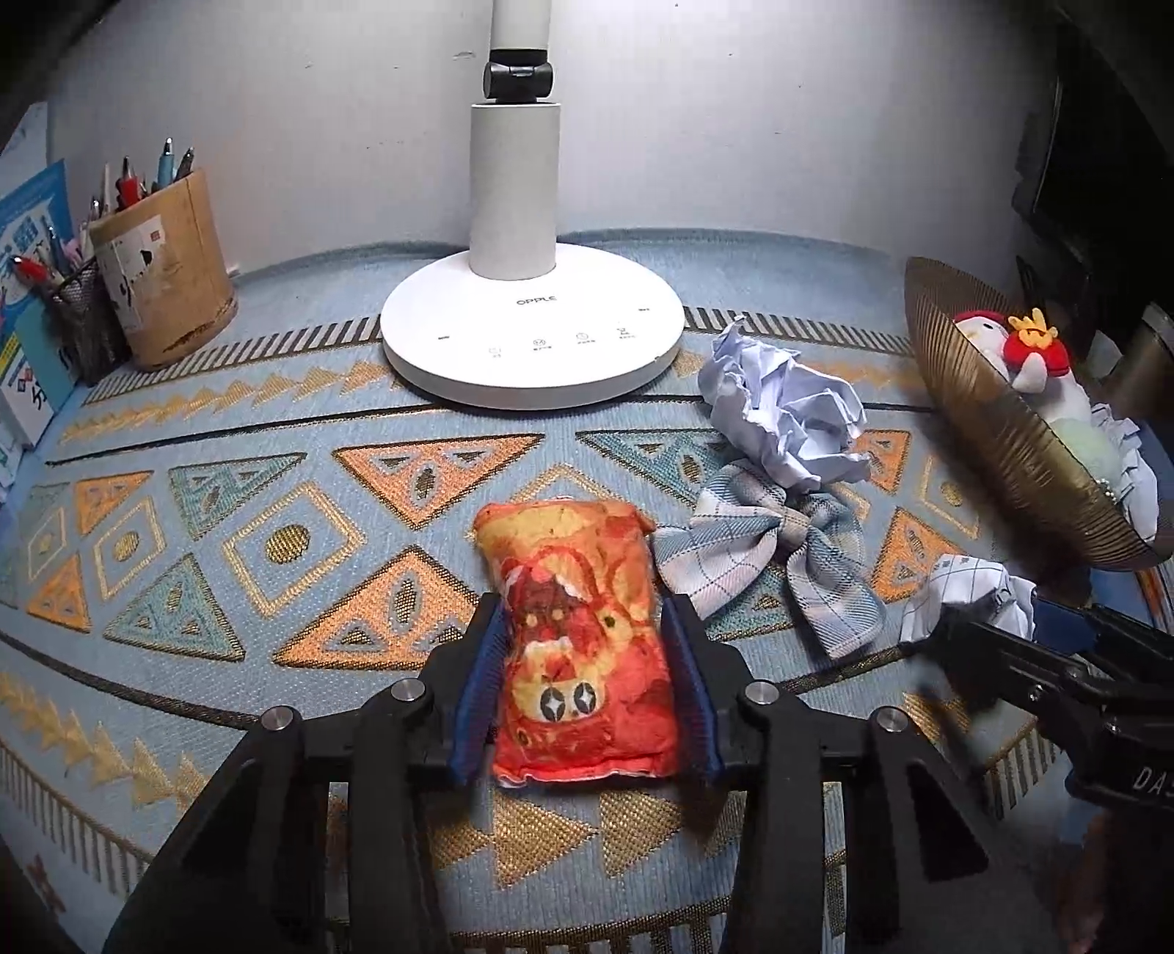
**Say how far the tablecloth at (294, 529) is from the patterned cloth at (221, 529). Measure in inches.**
1.5 inches.

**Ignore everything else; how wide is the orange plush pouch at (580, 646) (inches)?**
1.5 inches.

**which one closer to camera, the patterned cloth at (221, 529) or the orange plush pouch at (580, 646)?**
The orange plush pouch.

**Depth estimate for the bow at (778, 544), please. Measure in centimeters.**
13.7 centimeters.

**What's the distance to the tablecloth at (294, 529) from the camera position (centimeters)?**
13.8 centimeters.

